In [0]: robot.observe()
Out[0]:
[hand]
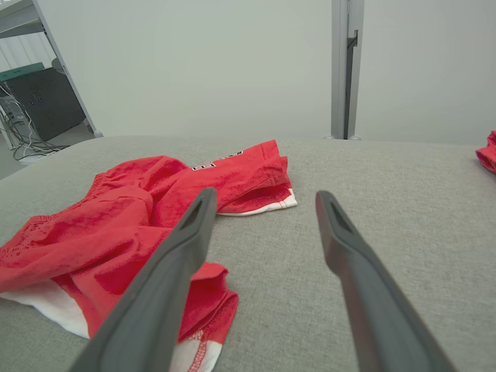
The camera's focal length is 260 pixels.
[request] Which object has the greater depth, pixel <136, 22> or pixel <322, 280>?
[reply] Pixel <136, 22>
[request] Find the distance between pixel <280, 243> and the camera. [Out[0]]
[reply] 22.9 cm
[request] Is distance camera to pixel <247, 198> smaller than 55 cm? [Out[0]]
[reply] Yes
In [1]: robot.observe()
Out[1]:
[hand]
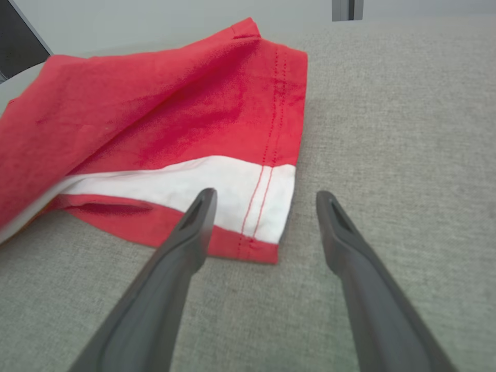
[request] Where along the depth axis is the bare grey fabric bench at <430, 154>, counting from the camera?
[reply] 12.4 cm
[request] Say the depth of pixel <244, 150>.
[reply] 14.1 cm
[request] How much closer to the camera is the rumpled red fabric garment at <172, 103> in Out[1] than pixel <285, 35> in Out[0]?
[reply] 45.6 cm
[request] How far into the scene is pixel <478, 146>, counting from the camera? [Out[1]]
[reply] 12.0 cm
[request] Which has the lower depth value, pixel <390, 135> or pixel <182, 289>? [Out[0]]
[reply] Pixel <182, 289>
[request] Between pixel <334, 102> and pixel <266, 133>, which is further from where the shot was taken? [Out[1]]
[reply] Pixel <334, 102>
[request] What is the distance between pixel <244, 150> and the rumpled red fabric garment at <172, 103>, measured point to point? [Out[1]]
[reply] 5.2 cm
